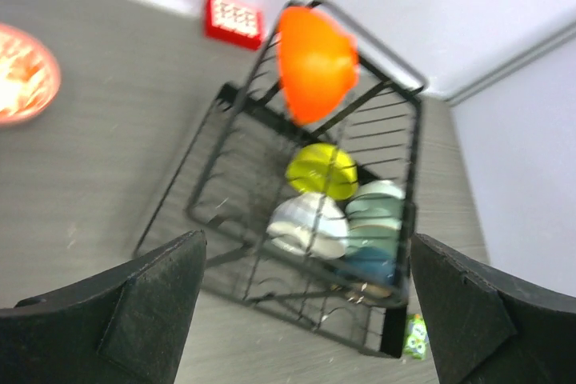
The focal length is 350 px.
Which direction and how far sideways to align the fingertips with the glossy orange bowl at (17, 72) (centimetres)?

left 33.6 centimetres

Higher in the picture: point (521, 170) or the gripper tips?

point (521, 170)

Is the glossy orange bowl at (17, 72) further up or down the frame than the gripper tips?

up

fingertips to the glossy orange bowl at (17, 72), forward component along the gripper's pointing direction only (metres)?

roughly 0.277 metres

